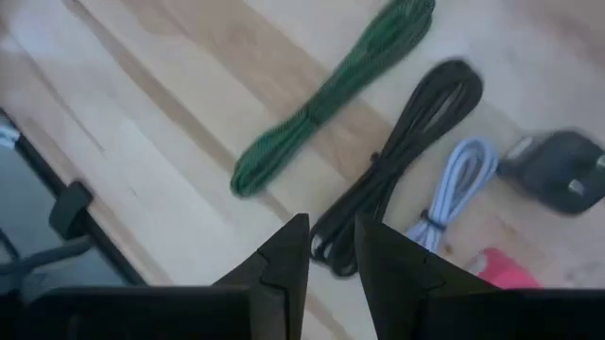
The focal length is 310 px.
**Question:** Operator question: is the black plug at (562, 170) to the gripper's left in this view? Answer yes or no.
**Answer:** no

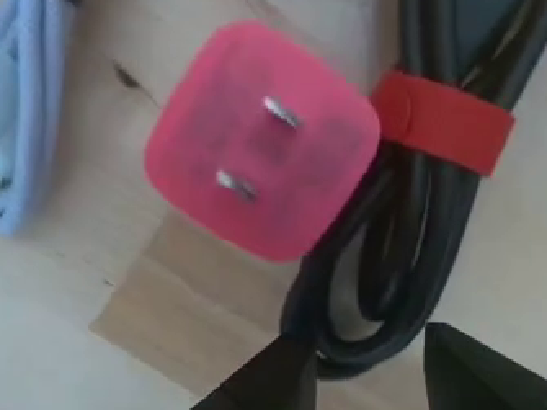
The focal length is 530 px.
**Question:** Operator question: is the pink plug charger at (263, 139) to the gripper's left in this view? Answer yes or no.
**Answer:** yes

